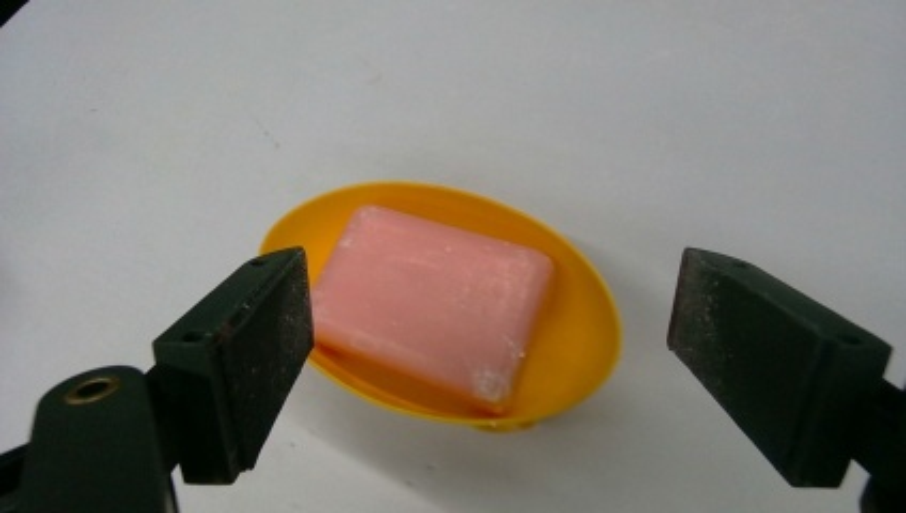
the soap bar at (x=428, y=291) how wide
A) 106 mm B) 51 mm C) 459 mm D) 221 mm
B
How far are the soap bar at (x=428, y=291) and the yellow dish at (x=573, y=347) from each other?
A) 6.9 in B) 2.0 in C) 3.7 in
B
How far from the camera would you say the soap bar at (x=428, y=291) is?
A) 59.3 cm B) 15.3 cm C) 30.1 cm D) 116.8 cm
B
